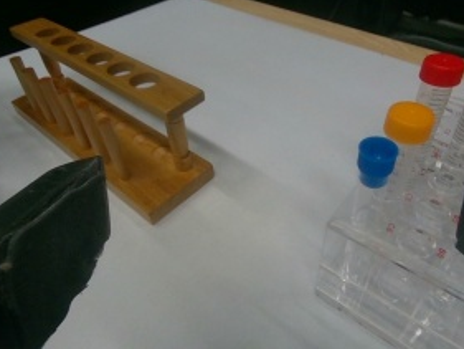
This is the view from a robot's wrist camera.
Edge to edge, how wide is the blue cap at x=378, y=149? 14 mm.
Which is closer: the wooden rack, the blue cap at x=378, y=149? The blue cap.
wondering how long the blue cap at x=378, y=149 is 22 mm.
